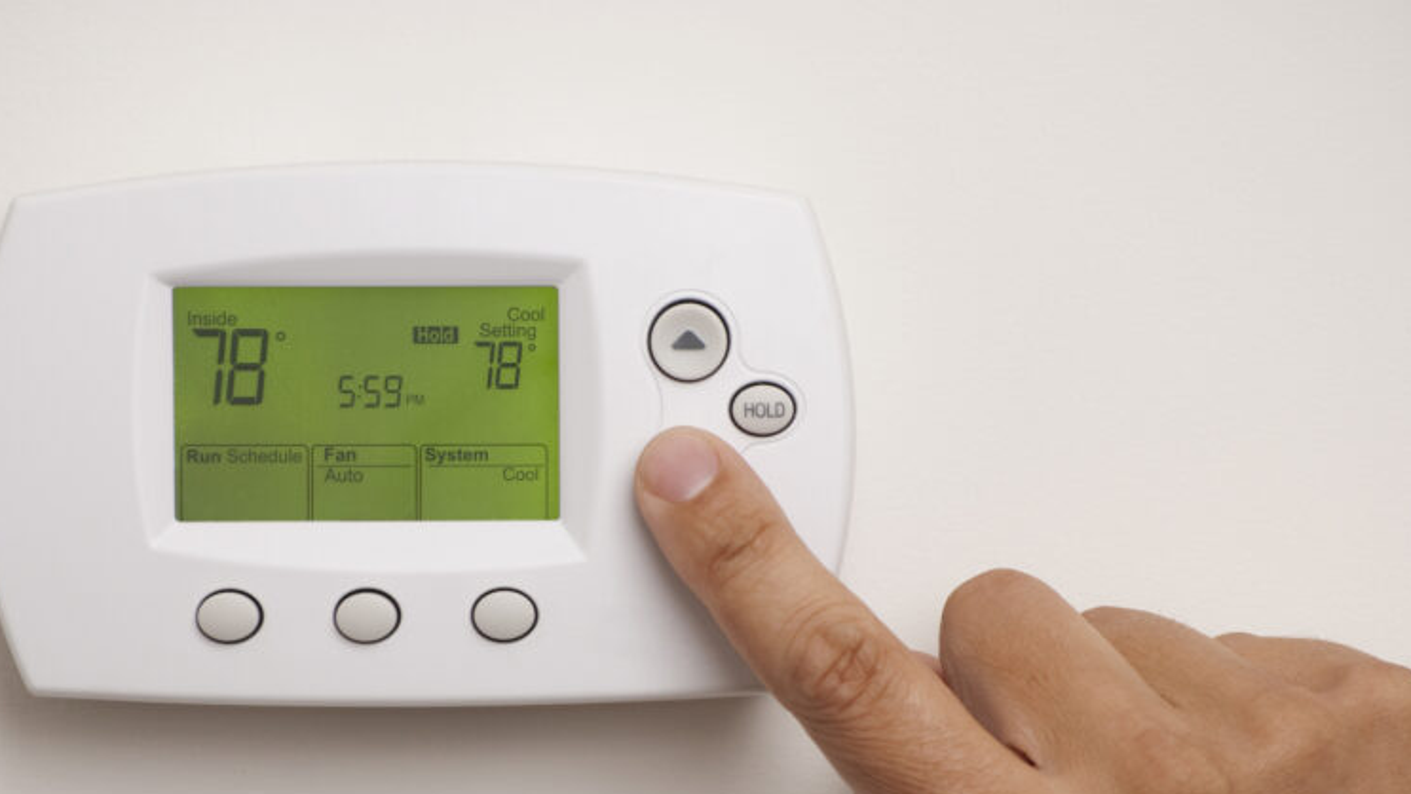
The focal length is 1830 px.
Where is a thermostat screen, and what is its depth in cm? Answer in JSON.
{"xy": [367, 403], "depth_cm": 31.7}
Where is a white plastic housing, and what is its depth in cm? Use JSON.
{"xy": [384, 228], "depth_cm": 31.3}
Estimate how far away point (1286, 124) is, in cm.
34.6
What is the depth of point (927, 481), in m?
0.342
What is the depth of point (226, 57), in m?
0.334
